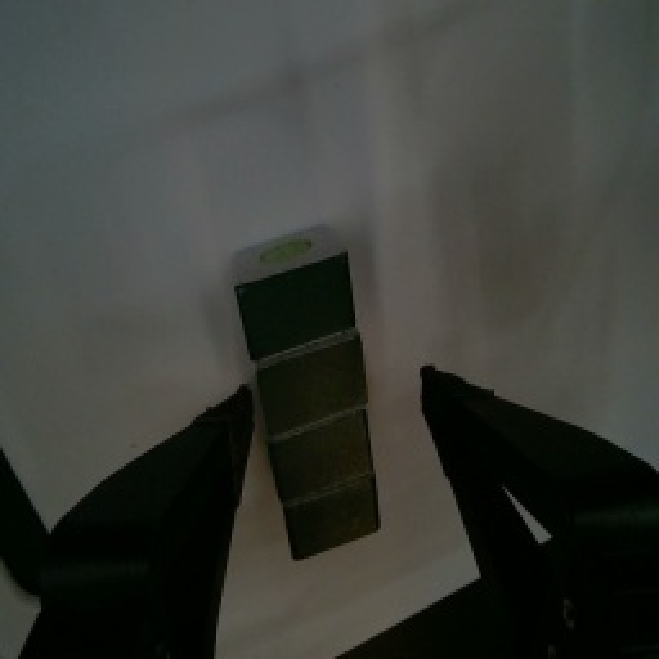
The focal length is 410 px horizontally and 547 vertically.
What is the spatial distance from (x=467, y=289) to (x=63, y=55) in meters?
0.159

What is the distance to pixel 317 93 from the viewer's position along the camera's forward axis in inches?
5.60

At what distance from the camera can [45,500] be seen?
17.0 cm

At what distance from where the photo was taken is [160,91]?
13.5 cm

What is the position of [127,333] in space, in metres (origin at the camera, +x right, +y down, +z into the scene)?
(-0.079, 0.000, 0.156)

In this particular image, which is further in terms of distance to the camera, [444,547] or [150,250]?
[444,547]

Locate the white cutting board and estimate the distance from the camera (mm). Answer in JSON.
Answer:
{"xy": [513, 181], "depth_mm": 162}

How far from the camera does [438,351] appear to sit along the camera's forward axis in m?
0.177

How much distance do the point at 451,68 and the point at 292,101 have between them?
0.194 feet

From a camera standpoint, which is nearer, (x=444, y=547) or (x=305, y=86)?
(x=305, y=86)

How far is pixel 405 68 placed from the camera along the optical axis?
14.5cm

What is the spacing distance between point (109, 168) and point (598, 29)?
0.183 m

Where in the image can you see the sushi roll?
[310,428]

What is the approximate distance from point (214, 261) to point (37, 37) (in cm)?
7.5

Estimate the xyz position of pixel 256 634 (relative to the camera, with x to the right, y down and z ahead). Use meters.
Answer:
(-0.039, 0.118, 0.208)

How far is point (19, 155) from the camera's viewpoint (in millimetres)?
134

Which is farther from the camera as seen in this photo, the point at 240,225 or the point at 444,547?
the point at 444,547

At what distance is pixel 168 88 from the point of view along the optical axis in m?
0.135

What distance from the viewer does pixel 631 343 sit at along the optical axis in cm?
19.2
